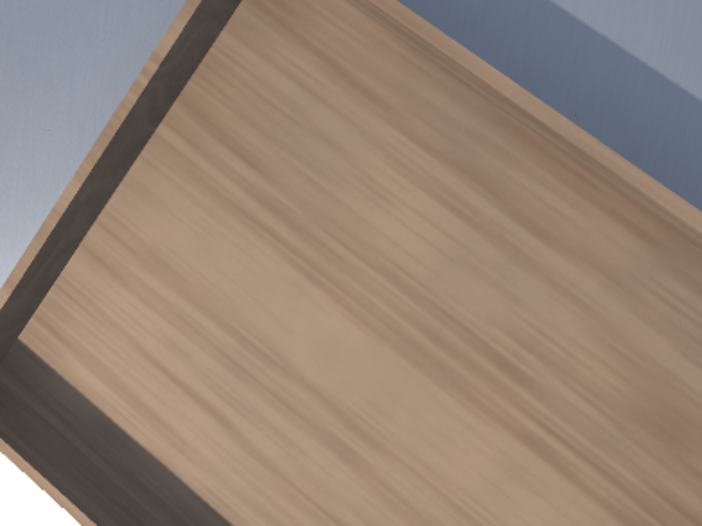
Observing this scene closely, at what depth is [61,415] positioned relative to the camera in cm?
35.8

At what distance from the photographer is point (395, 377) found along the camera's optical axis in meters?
0.338

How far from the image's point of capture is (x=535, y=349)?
0.330 meters

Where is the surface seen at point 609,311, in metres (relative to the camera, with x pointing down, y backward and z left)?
(0.020, -0.326, -0.099)

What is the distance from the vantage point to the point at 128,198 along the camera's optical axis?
0.346 meters

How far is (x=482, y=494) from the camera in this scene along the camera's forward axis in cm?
33.7

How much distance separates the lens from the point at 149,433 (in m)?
0.353

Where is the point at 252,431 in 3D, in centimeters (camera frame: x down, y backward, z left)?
(7.7, -34.7, 4.5)

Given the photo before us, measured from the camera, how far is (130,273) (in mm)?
349

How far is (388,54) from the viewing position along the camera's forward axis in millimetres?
328

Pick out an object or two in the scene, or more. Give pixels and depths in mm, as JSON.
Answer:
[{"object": "tray", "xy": [412, 365], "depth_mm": 336}]

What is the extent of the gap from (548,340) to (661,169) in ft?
0.253

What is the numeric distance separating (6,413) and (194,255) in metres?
0.117
